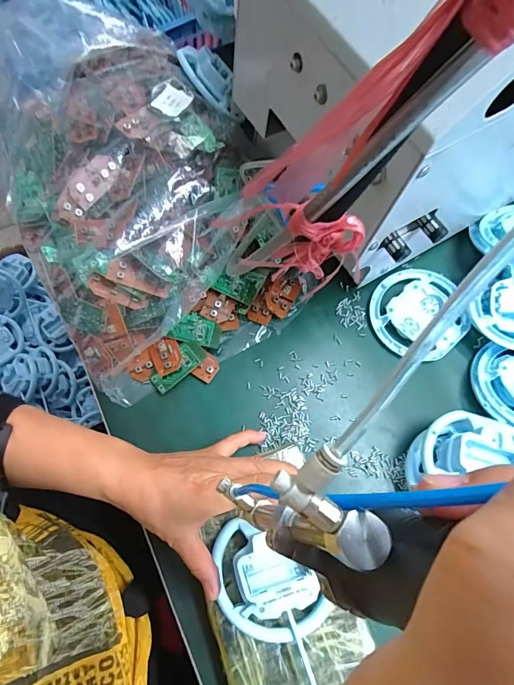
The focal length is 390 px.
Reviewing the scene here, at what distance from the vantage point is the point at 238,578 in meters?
0.287

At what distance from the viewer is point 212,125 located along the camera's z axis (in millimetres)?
431

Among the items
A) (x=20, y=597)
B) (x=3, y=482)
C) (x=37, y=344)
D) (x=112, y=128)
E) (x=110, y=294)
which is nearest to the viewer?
(x=20, y=597)

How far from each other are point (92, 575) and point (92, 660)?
2.36 inches

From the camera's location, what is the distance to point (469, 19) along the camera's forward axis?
0.403 feet

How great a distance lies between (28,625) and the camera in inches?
6.82

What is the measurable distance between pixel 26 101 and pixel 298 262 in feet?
1.287

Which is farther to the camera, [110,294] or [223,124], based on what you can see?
[223,124]

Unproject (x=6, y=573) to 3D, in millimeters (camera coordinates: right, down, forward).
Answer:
(-133, 122, 177)

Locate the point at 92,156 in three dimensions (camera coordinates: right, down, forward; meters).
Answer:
(-0.172, -0.187, 0.404)

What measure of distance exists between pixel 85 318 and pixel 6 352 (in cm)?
48.7

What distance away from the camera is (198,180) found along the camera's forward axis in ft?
1.307

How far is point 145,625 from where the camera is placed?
0.340 meters

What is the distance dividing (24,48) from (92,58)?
0.066 metres

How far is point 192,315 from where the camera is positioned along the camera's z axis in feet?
1.321

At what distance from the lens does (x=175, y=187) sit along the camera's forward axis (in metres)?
0.389

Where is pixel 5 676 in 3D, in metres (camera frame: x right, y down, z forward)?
(-0.118, 0.157, 0.152)

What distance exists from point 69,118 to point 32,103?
0.127 ft

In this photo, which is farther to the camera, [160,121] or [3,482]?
[160,121]

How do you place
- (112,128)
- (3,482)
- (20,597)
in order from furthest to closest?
(112,128), (3,482), (20,597)

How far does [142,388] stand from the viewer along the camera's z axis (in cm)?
38.3

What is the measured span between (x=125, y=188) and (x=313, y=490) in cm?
37.8

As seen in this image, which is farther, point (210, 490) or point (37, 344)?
point (37, 344)
